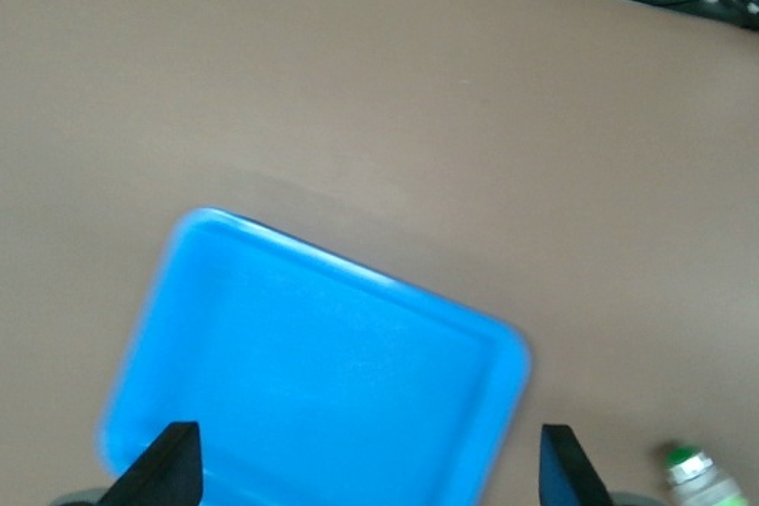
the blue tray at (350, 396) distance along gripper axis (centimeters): 34.9
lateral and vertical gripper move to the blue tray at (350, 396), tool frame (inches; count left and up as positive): +1.6, -4.4
